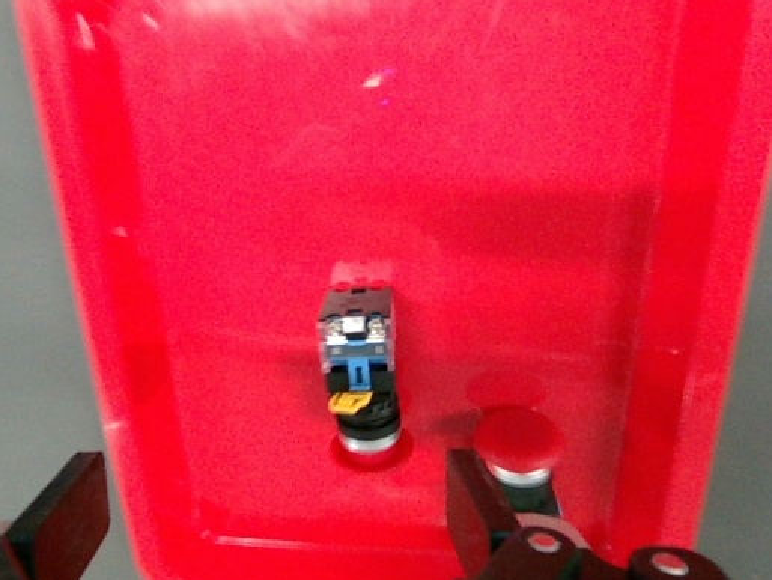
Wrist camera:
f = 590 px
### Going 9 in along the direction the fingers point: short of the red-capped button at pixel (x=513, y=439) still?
No.

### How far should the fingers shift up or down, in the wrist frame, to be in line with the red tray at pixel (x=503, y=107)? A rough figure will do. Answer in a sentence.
Moving 5 in up aligns it.

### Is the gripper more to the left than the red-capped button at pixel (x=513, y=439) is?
Yes.

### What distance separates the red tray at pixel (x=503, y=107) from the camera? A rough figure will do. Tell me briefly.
About 9 in.

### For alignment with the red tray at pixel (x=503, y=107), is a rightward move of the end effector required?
Yes.

